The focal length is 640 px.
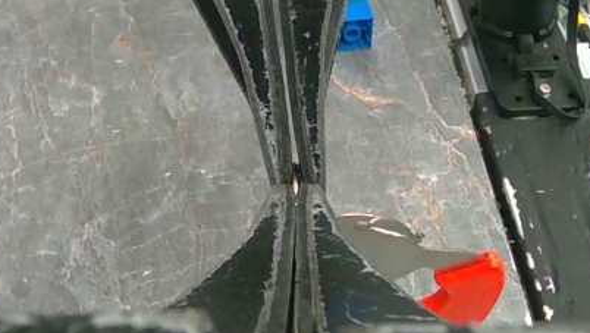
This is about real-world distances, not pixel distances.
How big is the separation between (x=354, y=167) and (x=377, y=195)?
2.7cm

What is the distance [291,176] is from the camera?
0.152 m

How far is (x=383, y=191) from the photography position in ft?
1.392

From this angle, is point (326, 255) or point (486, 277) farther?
point (486, 277)

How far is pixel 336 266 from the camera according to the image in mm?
97

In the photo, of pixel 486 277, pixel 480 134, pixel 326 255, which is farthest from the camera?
pixel 480 134

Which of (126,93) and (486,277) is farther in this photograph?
(126,93)

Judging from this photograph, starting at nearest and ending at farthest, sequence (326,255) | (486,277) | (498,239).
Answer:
1. (326,255)
2. (486,277)
3. (498,239)

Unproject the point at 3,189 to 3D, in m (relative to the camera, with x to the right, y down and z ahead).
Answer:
(-0.197, 0.015, 0.433)

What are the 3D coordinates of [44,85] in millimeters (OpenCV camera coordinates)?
(-193, -63, 489)

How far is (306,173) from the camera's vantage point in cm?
15.1

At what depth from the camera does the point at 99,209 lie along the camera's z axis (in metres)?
0.422

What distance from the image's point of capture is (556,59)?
479 millimetres

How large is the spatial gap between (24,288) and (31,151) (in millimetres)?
106

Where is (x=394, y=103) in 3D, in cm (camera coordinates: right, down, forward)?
(7.3, -4.7, 46.8)

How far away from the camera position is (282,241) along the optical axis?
0.108m

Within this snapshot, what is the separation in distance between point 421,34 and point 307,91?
1.295 ft

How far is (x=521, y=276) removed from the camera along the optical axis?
0.392 metres

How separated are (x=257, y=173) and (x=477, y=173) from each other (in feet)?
0.490

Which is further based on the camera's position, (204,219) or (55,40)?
(55,40)

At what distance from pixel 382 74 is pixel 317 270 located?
40.6 centimetres

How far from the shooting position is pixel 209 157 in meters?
0.445

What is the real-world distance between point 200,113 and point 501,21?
240 millimetres
